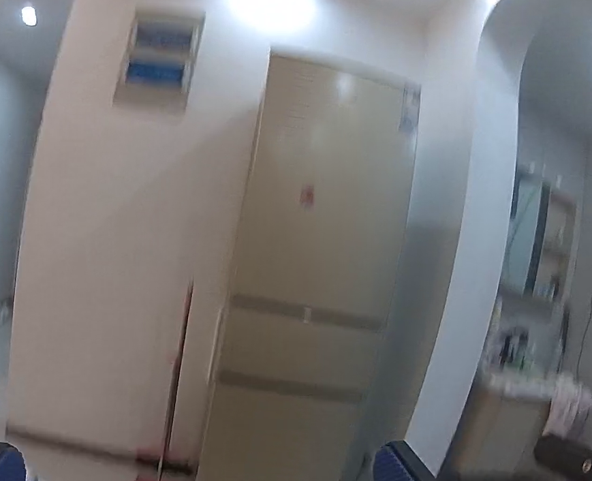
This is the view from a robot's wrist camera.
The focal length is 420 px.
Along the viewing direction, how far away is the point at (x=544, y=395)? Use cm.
156.2 centimetres
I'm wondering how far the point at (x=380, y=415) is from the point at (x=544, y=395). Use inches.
31.2 inches
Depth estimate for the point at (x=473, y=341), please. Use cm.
148.9 centimetres
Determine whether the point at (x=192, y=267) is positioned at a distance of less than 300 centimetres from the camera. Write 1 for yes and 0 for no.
1
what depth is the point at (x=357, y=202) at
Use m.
1.309 metres
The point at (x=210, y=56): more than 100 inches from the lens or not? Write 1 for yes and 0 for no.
0
